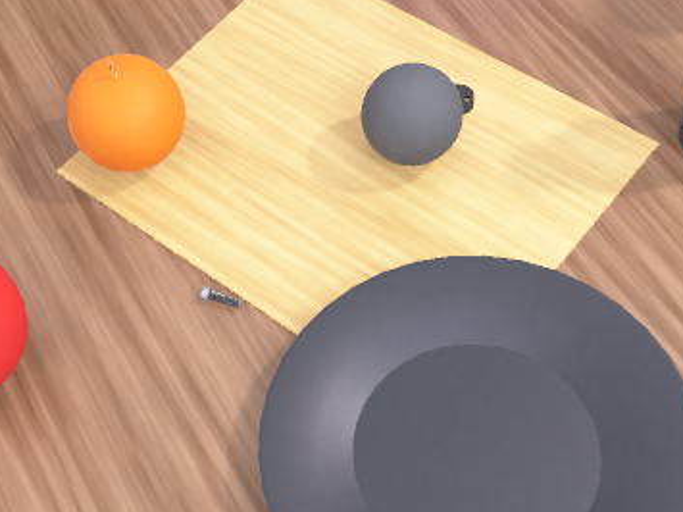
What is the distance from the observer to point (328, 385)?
22.13 inches

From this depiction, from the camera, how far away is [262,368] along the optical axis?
584 millimetres

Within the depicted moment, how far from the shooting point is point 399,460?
1.790 feet

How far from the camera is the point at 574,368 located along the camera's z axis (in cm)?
56.7

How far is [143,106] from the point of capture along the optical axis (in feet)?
2.009

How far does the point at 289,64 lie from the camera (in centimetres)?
69.8

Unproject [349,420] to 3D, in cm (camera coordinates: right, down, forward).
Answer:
(0.4, 8.2, 55.7)

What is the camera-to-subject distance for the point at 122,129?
0.611 metres

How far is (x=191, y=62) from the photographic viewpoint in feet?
2.307

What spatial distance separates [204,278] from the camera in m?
0.617
